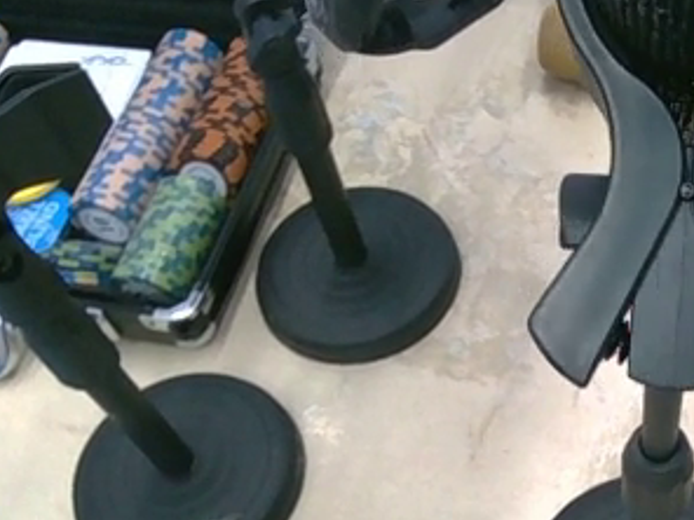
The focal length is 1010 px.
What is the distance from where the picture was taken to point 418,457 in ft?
1.609

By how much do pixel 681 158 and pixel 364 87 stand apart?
0.461 metres

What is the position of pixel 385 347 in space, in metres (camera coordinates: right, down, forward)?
(0.021, 0.045, 0.528)

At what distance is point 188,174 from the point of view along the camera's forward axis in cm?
58.0

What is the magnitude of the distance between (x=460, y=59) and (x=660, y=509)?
1.279 feet

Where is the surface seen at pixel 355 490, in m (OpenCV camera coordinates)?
(0.004, 0.111, 0.488)

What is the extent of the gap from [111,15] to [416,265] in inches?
10.90

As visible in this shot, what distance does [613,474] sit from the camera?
18.09 inches

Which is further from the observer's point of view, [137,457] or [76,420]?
[76,420]

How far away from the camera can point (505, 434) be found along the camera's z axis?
0.487 meters

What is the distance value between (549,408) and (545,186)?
0.480 feet

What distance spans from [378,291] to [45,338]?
19.0cm

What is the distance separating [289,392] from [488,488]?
11.9 cm

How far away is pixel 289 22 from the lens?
414 millimetres

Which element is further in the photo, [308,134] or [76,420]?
[76,420]

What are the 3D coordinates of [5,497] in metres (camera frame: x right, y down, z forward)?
(-0.164, 0.119, 0.534)

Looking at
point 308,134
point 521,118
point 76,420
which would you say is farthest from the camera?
point 521,118

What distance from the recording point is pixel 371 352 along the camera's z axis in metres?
0.528

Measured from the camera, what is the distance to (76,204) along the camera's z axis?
0.588 m

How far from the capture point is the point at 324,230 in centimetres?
56.8

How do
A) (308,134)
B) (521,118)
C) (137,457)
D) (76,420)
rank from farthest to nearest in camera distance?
(521,118) → (76,420) → (137,457) → (308,134)

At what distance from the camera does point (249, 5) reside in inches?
16.52
